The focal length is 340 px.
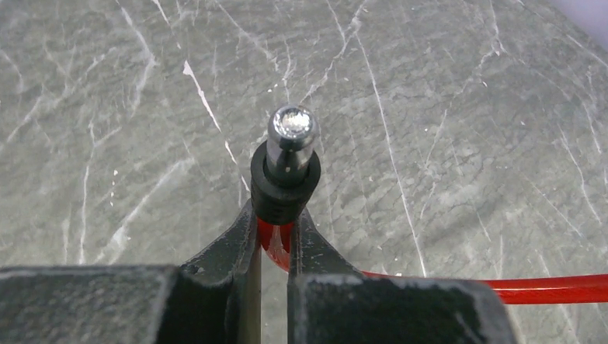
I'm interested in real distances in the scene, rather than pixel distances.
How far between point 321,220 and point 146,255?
148 millimetres

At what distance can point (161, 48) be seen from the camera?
1.200 feet

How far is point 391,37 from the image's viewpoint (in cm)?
44.5

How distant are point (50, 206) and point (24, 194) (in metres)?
0.02

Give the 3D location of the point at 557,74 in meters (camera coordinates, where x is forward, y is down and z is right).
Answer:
(0.471, -0.137, 0.354)

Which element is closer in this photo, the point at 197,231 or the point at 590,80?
the point at 197,231

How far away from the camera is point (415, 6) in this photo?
0.49m

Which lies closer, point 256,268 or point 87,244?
point 256,268

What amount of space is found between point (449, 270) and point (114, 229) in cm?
29.0

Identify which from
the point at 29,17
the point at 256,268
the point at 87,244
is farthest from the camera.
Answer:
the point at 29,17

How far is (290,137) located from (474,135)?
0.37 m

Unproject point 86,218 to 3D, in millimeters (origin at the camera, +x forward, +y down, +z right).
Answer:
(267, 38, -178)

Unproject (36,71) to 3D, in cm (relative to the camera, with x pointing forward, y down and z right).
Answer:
(32.3, -10.0, -26.7)

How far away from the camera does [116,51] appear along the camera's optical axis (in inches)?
13.88

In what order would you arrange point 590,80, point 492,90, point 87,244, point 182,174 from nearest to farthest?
point 87,244 → point 182,174 → point 492,90 → point 590,80

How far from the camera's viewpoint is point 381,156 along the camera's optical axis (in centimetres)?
34.9

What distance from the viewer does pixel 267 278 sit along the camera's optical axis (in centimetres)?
7.4

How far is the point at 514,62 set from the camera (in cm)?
46.7

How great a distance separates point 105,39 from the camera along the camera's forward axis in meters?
0.36

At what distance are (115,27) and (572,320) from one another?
1.784 feet

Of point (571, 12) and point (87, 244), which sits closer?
point (87, 244)

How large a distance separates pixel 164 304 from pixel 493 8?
0.64 m

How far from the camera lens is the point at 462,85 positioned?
16.69 inches
